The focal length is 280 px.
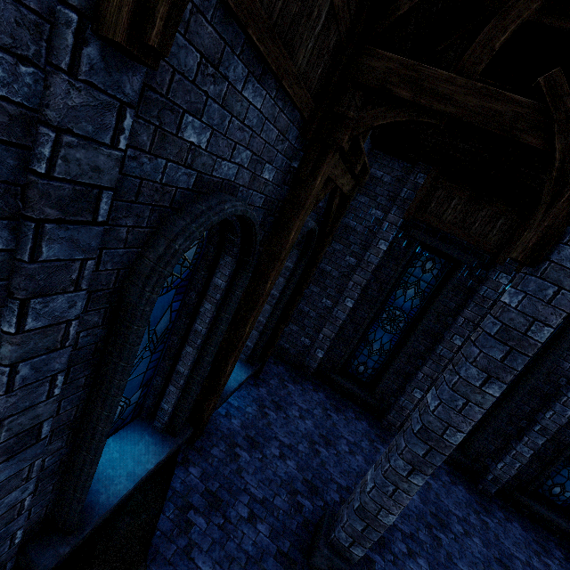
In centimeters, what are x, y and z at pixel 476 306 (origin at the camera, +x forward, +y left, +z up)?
(752, -506, -58)

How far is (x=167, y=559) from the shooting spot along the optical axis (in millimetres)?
3916

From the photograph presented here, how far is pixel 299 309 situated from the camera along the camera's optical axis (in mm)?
9281

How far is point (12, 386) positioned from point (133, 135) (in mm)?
1803

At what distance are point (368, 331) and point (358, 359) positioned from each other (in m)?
1.00

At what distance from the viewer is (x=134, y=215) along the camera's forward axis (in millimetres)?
2102

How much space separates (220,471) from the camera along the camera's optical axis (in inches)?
210

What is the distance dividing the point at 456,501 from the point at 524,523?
234 cm

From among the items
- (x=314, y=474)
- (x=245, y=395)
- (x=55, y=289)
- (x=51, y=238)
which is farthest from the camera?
(x=245, y=395)

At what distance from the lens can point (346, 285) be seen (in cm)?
865

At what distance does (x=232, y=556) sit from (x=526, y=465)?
27.5 ft

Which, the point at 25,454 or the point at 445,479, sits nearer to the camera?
the point at 25,454

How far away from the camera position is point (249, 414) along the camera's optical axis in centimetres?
692

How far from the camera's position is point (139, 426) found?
4.69m

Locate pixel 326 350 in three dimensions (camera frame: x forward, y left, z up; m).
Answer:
(9.38, -1.36, -2.16)

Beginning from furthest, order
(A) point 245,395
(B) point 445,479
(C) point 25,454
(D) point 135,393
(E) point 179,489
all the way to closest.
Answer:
(B) point 445,479 > (A) point 245,395 > (E) point 179,489 > (D) point 135,393 > (C) point 25,454

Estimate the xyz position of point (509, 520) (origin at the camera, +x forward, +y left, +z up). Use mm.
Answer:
(7664, -6047, -6335)

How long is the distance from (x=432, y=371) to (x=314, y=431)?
12.3 ft

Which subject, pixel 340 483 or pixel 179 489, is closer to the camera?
pixel 179 489

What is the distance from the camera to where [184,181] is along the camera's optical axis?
7.76ft

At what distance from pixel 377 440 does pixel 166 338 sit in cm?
696

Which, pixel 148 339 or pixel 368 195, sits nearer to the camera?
pixel 148 339

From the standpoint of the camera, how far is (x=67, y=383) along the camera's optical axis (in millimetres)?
2381
